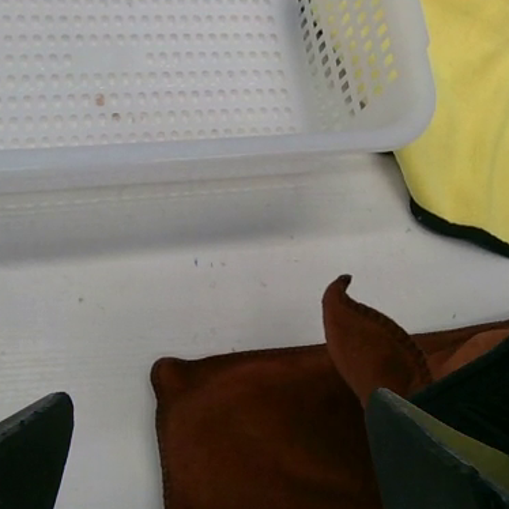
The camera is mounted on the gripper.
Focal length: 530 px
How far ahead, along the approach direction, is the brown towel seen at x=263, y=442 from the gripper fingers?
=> The forward distance from the fingertips along the gripper's axis to the brown towel is 7.8 centimetres.
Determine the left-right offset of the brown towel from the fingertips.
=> Compared with the fingertips, the brown towel sits off to the side by 1.7 centimetres right.
